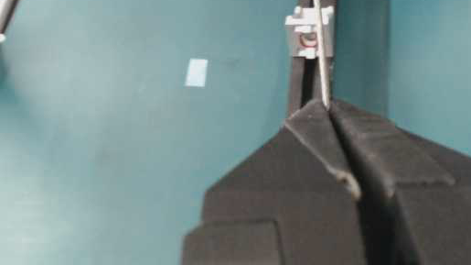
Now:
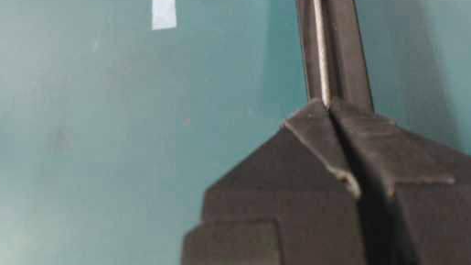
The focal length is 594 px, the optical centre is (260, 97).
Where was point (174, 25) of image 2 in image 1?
[202, 85]
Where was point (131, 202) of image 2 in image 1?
[147, 215]
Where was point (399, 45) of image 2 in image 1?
hidden
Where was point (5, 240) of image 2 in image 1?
[54, 227]
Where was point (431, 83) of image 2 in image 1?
hidden
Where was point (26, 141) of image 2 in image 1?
[80, 155]
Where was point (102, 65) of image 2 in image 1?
[144, 107]
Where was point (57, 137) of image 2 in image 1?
[102, 156]
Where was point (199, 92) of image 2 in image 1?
[212, 141]
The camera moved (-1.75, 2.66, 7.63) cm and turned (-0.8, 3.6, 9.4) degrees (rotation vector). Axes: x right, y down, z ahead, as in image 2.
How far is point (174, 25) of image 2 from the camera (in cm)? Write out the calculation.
Match in image 1: (202, 85)
Lens distortion: small
With the camera's turn undone = (202, 85) rotated by (0.8, -3.6, -9.4) degrees = (162, 89)
Parallax in y = 89 - 25 = 64 px
Pixels from centre = 89 - 97 = -8 px
Depth = (focal length · move down - pixels from centre · move ahead) / parallax = (594 · 2.66 - (-8) · 7.63) / 64 = (1580.04 - (-61.04)) / 64 = 1641.08 / 64 = 25.6 cm
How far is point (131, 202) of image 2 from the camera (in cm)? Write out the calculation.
Match in image 1: (147, 215)
Lens distortion: small
With the camera's turn undone = (147, 215) rotated by (0.8, -3.6, -9.4) degrees = (129, 228)
Parallax in y = 228 - 202 = 26 px
Pixels from centre = 228 - 97 = 131 px
Depth = (focal length · move down - pixels from centre · move ahead) / parallax = (594 · 2.66 - 131 · 7.63) / 26 = (1580.04 - 999.53) / 26 = 580.51 / 26 = 22.3 cm
